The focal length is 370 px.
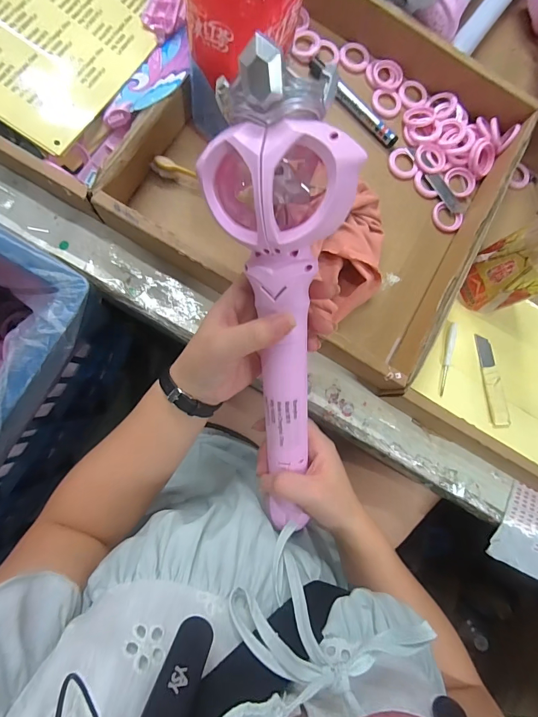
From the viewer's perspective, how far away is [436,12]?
1.382ft

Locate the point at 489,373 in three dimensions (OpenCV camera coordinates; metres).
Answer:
(0.252, 0.017, 0.419)

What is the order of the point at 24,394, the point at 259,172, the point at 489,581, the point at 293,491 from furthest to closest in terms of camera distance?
the point at 489,581 > the point at 24,394 > the point at 293,491 > the point at 259,172

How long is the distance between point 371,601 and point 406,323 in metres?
0.27

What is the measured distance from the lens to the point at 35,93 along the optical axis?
33.9 centimetres

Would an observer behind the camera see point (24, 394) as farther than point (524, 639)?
No

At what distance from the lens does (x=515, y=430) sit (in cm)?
41.1

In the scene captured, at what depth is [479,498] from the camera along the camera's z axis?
40.6 centimetres

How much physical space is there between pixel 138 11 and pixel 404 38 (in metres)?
0.30

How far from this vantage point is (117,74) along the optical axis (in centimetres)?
36.7

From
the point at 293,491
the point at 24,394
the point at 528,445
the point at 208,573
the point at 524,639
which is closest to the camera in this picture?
the point at 208,573

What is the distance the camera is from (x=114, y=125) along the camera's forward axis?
0.36 metres

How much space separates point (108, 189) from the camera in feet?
1.11

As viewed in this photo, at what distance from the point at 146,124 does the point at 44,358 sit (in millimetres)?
242

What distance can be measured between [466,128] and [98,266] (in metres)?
0.45

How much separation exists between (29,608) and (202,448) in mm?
264

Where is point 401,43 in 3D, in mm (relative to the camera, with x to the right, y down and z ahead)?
(156, -370, 431)

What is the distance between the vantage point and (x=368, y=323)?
1.342 feet

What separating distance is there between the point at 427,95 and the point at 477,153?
101mm

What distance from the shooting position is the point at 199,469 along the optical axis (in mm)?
433

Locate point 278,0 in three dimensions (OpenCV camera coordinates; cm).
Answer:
(0.7, -26.3, 26.9)

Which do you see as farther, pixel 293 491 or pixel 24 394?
pixel 24 394

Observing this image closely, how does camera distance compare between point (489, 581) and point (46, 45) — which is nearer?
point (46, 45)
